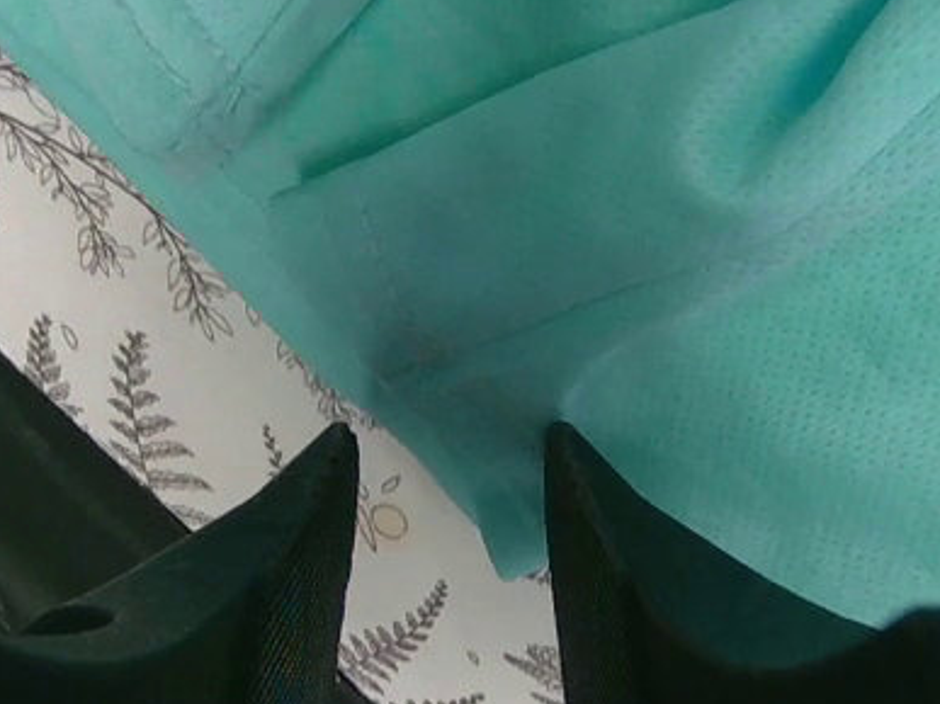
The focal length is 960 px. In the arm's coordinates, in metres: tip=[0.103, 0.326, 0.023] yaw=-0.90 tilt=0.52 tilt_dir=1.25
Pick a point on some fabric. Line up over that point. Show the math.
Fabric: pixel (734, 103)
Going straight down, the gripper lands at: (451, 438)
Offset right in the image ~ 0.036 m
Offset up in the image ~ 0.057 m
Image right, in the arm's axes = (cos(yaw), sin(yaw)) = (cos(-0.90), sin(-0.90)) = (0.622, -0.783)
Image up, in the arm's axes = (-sin(yaw), cos(yaw)) = (0.783, 0.622)
Move = offset right * image right + offset up * image up = 0.036 * (0.622, -0.783) + 0.057 * (0.783, 0.622) = (0.067, 0.007) m
Goal = tip + move = (0.103, 0.326) + (0.067, 0.007) = (0.170, 0.333) m
Distance to move = sqrt(0.067**2 + 0.007**2) = 0.067 m
Already lined up (within 0.02 m)? 0.067 >= 0.02, so no
